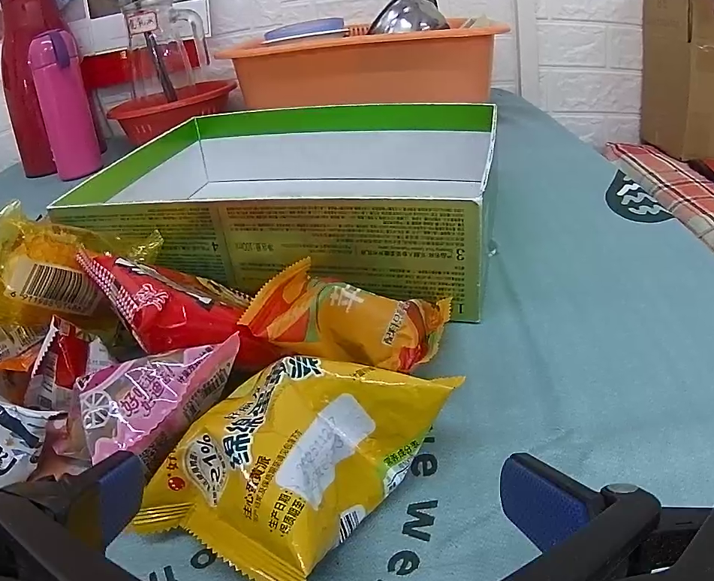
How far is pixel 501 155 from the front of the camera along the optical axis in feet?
1.701

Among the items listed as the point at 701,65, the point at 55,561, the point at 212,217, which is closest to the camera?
the point at 55,561

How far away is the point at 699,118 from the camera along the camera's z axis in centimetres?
65.1

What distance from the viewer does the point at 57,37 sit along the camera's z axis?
558 millimetres

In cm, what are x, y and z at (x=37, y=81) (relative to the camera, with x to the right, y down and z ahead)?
(-38.8, -26.4, 57.6)

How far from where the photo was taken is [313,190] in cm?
46.6

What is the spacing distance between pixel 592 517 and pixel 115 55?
0.859 m

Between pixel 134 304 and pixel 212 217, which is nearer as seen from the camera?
pixel 134 304

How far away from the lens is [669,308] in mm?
278

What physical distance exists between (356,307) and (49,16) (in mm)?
700

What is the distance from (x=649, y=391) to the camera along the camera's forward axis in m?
0.226

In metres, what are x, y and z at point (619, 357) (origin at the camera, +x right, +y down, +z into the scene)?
(0.127, 0.031, 0.249)

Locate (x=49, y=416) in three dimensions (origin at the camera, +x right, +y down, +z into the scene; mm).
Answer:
(-132, 53, 211)

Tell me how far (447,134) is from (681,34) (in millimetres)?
477

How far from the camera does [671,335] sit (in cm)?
25.8

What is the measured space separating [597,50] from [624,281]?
0.617 m

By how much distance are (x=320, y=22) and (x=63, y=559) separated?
680mm

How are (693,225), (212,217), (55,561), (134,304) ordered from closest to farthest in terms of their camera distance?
(55,561), (134,304), (212,217), (693,225)

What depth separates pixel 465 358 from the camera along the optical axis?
0.863ft

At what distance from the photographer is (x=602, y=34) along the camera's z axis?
29.13 inches

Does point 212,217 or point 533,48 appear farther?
point 533,48

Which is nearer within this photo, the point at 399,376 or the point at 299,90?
the point at 399,376

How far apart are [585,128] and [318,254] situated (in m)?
0.699
